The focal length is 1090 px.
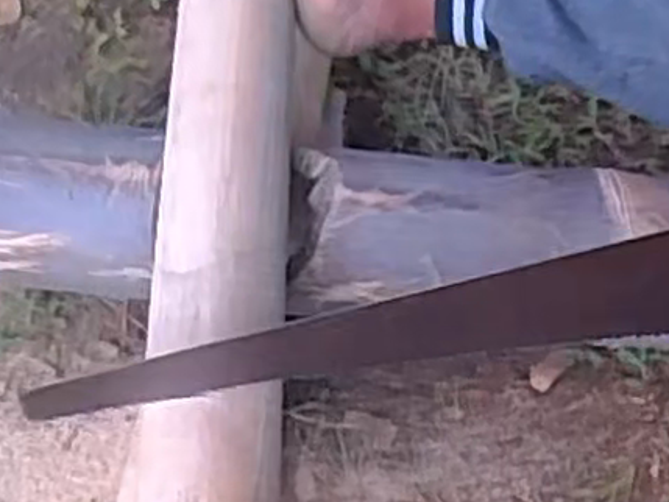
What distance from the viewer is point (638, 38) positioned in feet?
1.88

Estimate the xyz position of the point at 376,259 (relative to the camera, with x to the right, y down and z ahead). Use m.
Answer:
(0.023, 0.004, 0.581)

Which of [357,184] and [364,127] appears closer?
[357,184]

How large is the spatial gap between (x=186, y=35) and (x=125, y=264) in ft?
0.42

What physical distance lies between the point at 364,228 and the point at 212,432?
14.7 cm

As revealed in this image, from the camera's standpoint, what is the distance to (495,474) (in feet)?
2.11

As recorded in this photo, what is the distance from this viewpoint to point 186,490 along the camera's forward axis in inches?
18.66

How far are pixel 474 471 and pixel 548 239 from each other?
0.519 feet

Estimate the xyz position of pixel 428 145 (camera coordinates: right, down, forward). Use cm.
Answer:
(6.9, -7.7, 79.3)

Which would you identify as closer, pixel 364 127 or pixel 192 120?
pixel 192 120

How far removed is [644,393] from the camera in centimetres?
64.6

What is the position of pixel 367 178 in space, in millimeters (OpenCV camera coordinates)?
(18, -39, 592)

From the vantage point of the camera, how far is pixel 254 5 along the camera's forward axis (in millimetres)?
623

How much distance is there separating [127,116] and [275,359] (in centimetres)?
43.2

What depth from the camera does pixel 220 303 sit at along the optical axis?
1.693 feet

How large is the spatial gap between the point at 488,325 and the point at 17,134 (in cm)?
30.8

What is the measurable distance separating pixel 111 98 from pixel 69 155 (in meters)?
0.27

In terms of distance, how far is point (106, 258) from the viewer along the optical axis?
0.60 metres

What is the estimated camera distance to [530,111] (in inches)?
31.13

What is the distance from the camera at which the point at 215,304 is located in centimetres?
51.5
